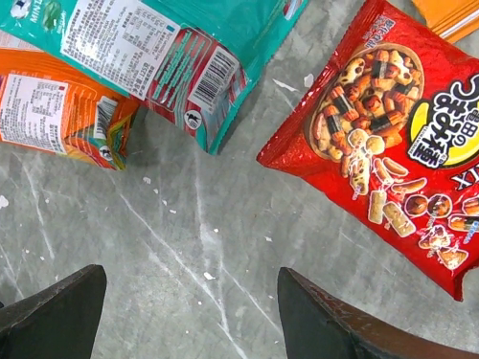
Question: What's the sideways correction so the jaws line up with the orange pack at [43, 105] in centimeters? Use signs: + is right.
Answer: -11.1

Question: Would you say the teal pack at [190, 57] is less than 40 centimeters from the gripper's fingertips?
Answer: Yep.

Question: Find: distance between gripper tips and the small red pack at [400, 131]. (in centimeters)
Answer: 13.3

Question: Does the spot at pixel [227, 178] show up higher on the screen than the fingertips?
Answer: Yep.

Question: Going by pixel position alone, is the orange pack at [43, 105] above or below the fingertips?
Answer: Above.

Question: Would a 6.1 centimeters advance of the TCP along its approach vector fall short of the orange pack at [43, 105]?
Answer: Yep.

